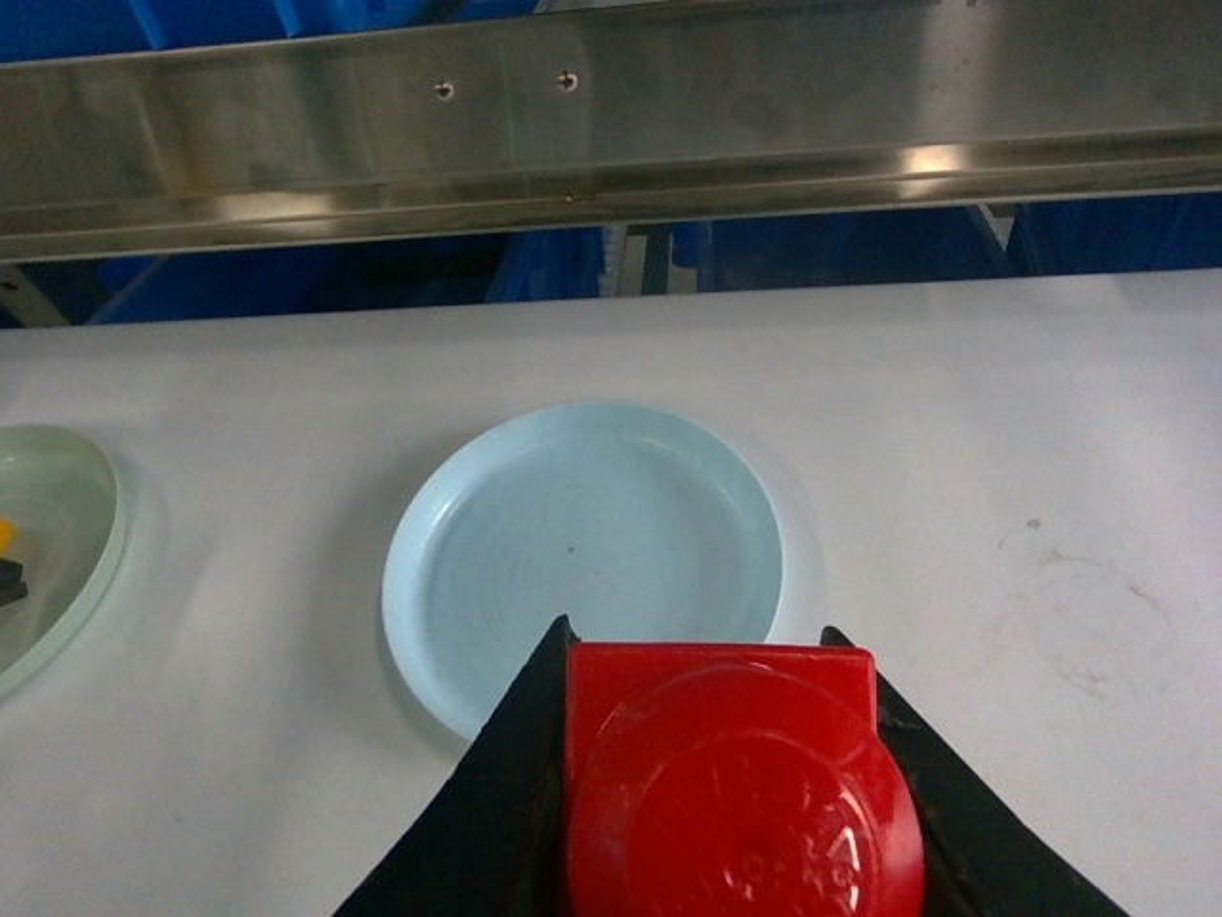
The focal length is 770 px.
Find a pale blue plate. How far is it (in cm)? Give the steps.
Location: (583, 554)
Edge pixels: (383, 616), (763, 487)
Size in the image = √((763 - 383)² + (616 - 487)²) = 401 px
Actual size ≈ 18.1 cm
Distance = focal length × actual size / size in the image = 770 × 18.1 / 401 = 34.8 cm
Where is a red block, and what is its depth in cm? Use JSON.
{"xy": [736, 791], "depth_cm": 6.1}
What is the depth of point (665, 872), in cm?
5.9
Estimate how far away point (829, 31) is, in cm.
31.0
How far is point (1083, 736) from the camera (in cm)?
29.6
